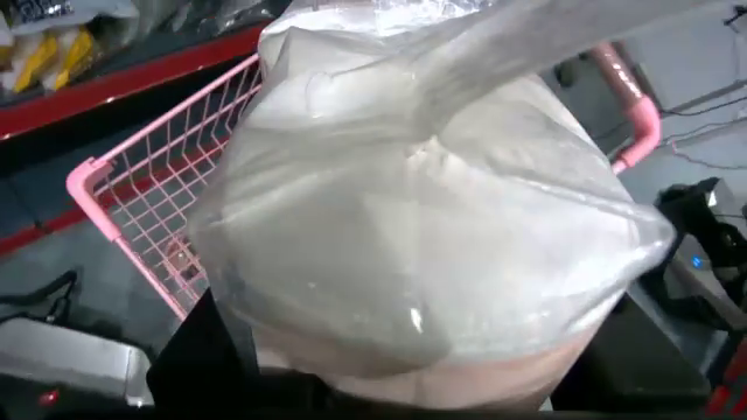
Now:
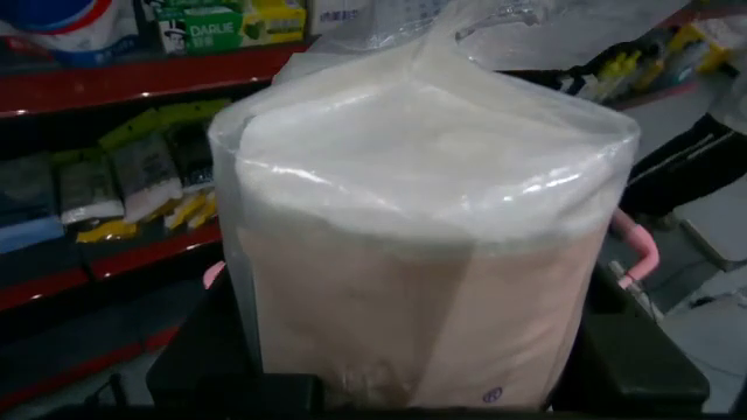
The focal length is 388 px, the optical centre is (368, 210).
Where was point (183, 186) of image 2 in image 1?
[10, 24]
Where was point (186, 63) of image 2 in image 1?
out of view
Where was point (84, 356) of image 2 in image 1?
out of view
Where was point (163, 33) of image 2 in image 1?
out of view
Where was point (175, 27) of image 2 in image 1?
out of view
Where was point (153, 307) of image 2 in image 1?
[42, 185]
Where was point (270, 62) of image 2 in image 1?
out of view
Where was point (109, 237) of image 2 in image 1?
out of view
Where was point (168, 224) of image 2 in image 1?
[9, 85]
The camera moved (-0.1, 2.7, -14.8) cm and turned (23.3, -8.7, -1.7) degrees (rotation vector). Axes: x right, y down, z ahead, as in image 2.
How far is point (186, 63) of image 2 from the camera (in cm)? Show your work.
Same point in image 1: out of view, so can't triangulate
Estimated depth ≈ 49.9 cm
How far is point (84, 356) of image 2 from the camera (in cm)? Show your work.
Same point in image 1: out of view, so can't triangulate
Estimated depth ≈ 98.8 cm
